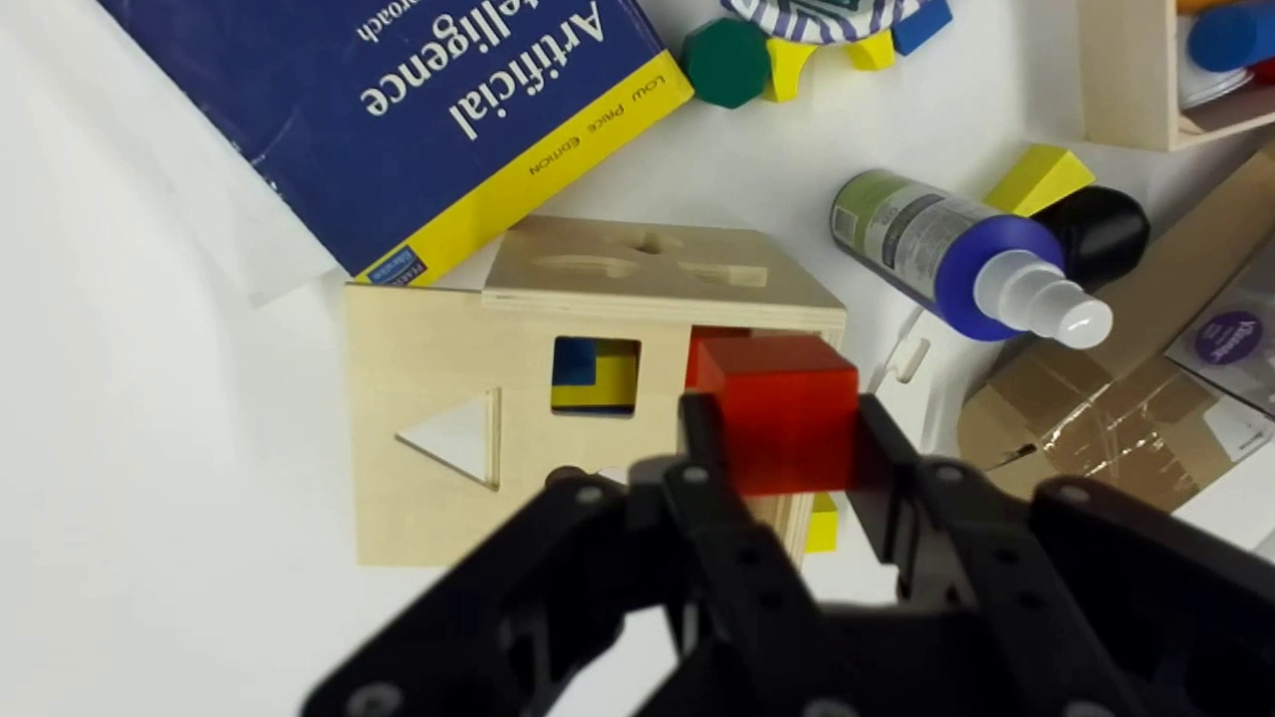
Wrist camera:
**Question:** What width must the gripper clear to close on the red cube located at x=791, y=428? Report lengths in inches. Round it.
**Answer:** Around 1 in.

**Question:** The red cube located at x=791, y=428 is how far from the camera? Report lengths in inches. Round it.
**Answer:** Around 6 in.

